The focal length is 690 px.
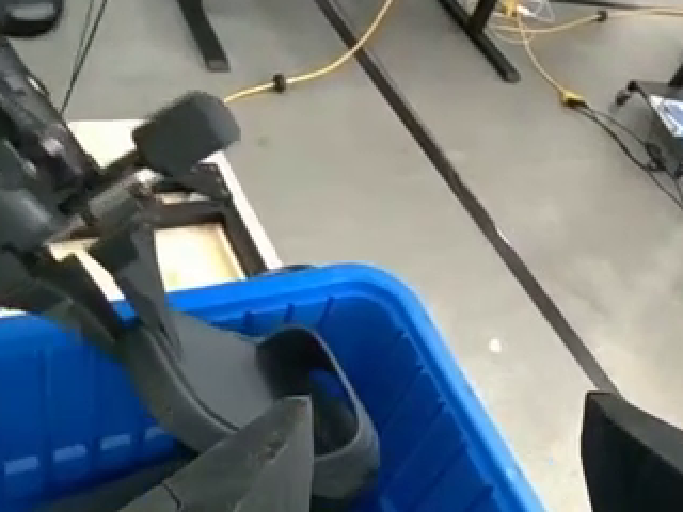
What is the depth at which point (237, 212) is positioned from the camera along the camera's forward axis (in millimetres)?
805

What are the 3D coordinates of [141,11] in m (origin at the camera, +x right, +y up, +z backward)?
(-0.744, 0.915, -2.734)

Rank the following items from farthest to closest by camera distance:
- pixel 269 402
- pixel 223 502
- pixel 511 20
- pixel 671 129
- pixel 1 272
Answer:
pixel 511 20
pixel 671 129
pixel 269 402
pixel 1 272
pixel 223 502

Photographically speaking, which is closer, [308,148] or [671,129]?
[308,148]

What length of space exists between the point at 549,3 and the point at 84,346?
4.19m

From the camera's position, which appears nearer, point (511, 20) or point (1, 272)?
point (1, 272)

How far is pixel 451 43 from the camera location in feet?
10.97

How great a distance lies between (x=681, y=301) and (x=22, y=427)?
2515 mm

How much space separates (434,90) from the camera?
9.833 feet

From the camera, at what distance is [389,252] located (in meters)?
2.21

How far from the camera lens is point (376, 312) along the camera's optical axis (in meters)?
0.51

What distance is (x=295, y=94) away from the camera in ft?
8.71

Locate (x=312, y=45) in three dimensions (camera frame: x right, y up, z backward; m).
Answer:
(-0.111, 0.862, -2.943)

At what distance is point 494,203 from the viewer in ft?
8.41

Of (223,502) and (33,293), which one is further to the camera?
(33,293)

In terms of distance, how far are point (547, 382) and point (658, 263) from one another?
936mm

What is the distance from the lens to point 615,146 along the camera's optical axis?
124.68 inches

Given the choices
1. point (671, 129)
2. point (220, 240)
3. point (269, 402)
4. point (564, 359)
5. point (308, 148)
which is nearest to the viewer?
point (269, 402)

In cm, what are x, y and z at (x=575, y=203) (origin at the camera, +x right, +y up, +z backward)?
(93.7, 20.8, -273.3)

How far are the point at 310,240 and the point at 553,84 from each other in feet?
6.15

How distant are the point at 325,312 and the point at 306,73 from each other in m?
2.39

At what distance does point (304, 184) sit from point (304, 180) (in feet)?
0.08

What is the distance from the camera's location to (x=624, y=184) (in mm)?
2956
